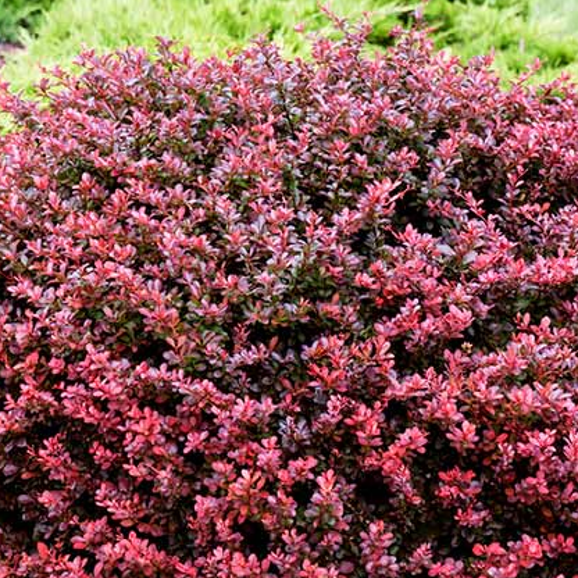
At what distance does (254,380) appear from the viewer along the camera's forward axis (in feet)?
8.50

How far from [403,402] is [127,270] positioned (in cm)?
73

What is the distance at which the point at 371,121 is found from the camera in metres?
2.92

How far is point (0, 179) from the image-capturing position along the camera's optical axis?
2.94 m

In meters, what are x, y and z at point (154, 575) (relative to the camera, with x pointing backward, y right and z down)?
(-2.50, -0.32, 0.68)

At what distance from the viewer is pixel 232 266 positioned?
2693 mm

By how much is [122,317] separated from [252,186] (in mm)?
513

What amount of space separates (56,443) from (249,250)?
66 cm

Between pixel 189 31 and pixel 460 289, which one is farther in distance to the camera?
pixel 189 31

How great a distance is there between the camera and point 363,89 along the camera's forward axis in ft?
10.4

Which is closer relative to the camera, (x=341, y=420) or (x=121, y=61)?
(x=341, y=420)

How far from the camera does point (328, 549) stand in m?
2.41

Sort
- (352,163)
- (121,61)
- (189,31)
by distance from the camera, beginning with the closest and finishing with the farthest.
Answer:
(352,163) → (121,61) → (189,31)

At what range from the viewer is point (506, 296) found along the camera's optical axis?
267cm

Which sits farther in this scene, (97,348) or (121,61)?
(121,61)

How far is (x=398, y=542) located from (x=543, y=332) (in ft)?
2.04

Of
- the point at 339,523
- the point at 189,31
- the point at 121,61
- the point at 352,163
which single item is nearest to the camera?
the point at 339,523

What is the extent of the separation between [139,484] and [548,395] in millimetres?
1001

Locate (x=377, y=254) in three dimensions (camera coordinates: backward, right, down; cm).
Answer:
(-271, 23, -9)

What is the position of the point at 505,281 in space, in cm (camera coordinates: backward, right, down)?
(-264, 54, -2)

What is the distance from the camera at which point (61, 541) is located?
2630 mm

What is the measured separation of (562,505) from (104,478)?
111 cm

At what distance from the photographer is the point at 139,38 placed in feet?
16.9
